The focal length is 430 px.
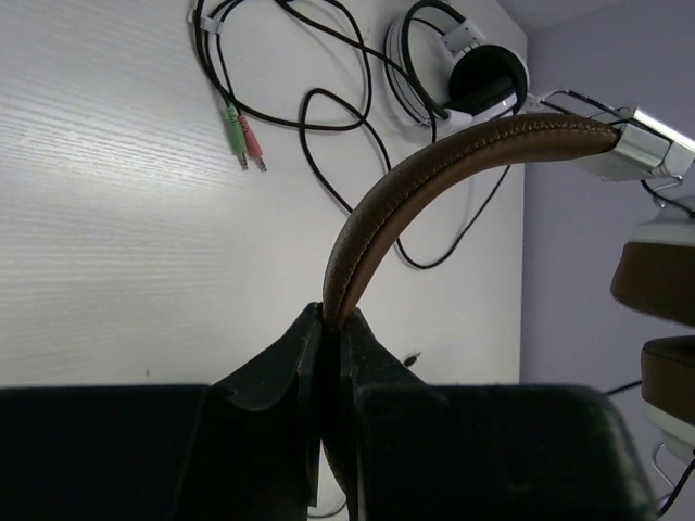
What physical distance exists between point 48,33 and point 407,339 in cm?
42.4

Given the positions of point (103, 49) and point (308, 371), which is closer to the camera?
point (308, 371)

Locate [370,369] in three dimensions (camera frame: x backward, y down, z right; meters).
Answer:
(-0.087, 0.021, 0.004)

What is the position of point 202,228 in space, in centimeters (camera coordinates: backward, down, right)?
(-31.1, -2.8, -10.8)

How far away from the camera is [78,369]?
0.829ft

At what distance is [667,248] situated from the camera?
0.504 feet

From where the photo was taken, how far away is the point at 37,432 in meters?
0.031

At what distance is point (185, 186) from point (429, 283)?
33.6cm

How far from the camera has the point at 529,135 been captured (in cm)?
11.9

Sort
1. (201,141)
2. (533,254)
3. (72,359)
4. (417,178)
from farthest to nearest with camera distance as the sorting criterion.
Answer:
(533,254) > (201,141) > (72,359) > (417,178)

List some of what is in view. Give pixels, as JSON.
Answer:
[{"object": "band", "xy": [434, 163]}]

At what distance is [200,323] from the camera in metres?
0.311

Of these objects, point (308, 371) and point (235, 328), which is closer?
point (308, 371)

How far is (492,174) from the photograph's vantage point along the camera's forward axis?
675mm

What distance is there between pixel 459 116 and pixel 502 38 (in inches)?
13.02

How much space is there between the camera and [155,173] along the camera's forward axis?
284mm

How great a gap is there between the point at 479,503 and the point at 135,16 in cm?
33.5

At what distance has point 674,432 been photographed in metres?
0.152
